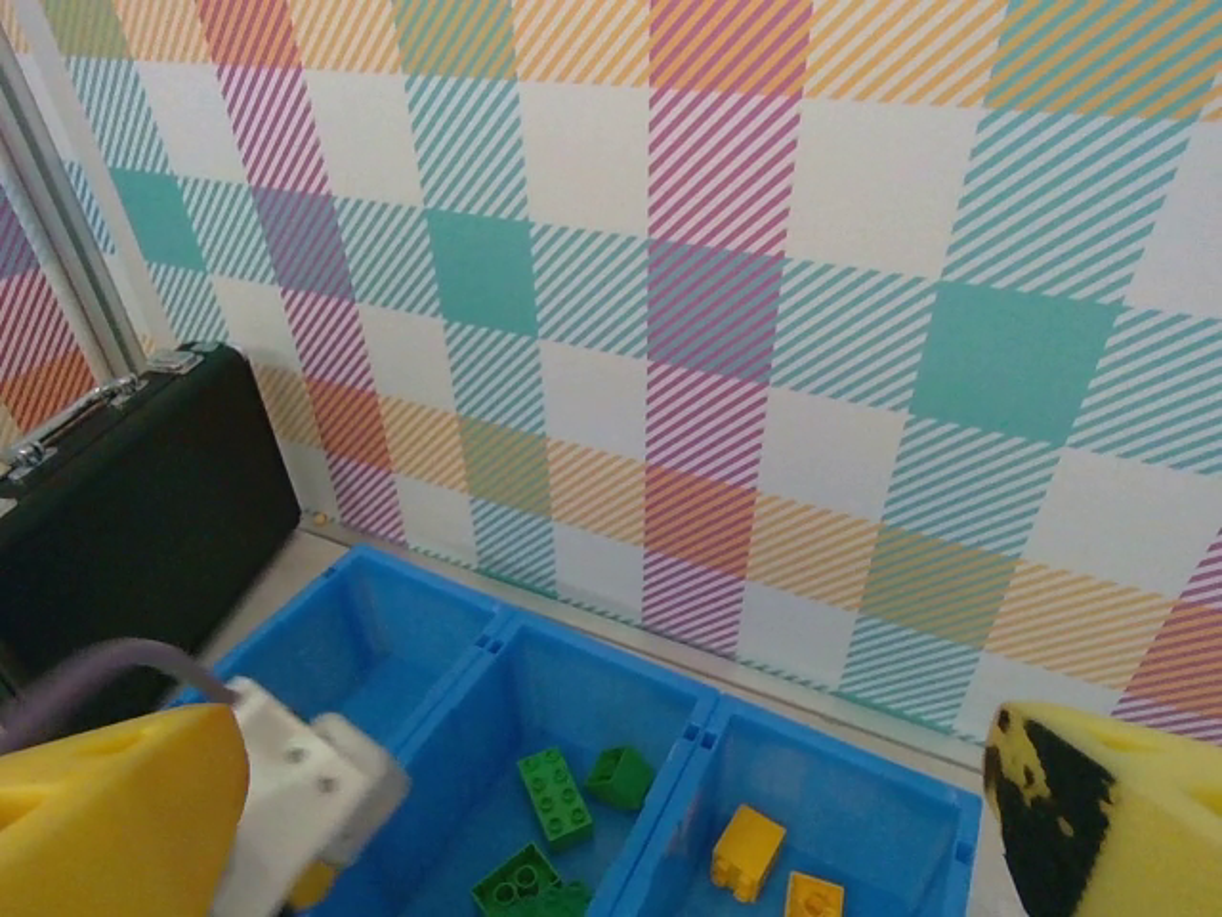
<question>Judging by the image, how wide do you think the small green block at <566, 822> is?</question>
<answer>The breadth of the small green block at <566, 822> is about 0.032 m.</answer>
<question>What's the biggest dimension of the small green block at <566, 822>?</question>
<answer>The longest measurement of the small green block at <566, 822> is around 0.064 m.</answer>
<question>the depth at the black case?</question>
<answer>The black case has a depth from the camera of 0.566 m.</answer>
